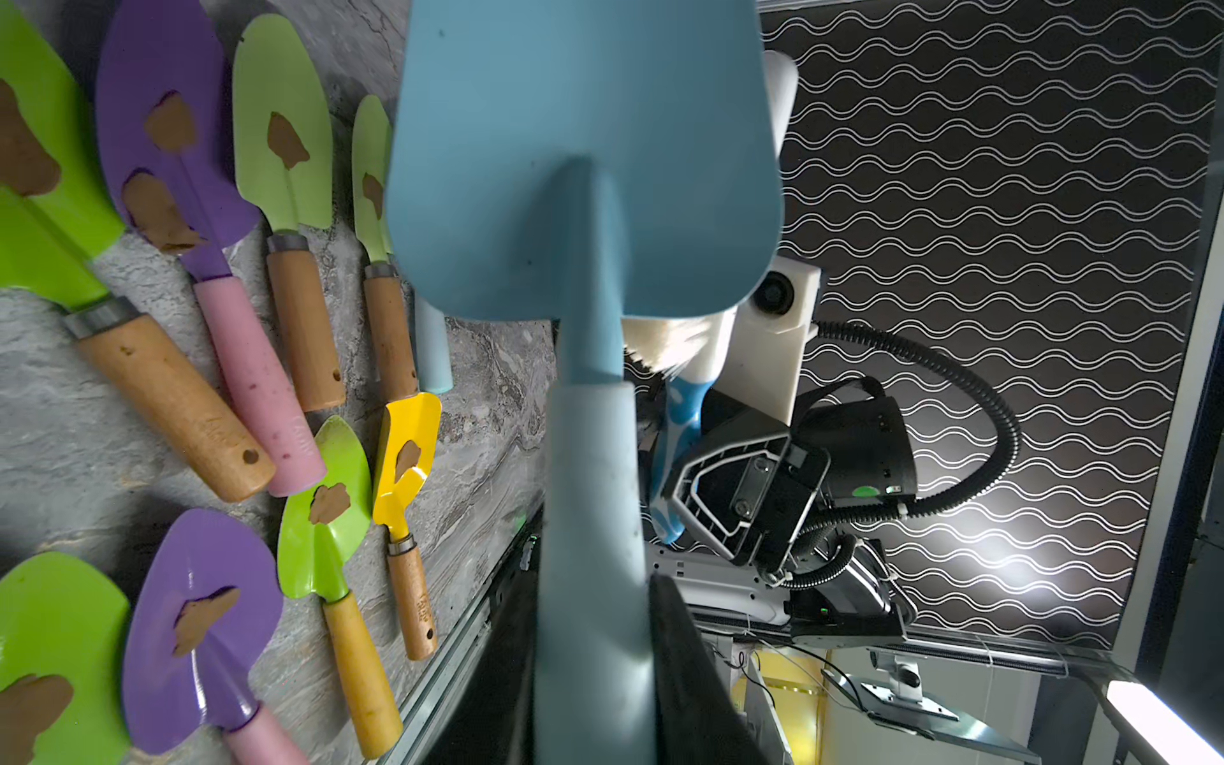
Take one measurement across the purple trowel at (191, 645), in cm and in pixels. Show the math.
Real size ≈ 6.9 cm
Edge pixels: (124, 656), (273, 633)
Size in the image = sqrt((273 - 124)^2 + (656 - 633)^2) = 151 px
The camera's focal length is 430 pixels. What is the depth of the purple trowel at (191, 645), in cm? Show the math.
Distance from the camera = focal length * real size / size in the image = 430 * 6.9 / 151 = 19.6 cm
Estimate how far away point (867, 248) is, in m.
0.71
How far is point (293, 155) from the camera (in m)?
0.24
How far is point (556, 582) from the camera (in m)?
0.08
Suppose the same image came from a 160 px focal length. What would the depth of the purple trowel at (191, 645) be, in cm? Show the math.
Distance from the camera = focal length * real size / size in the image = 160 * 6.9 / 151 = 7.3 cm
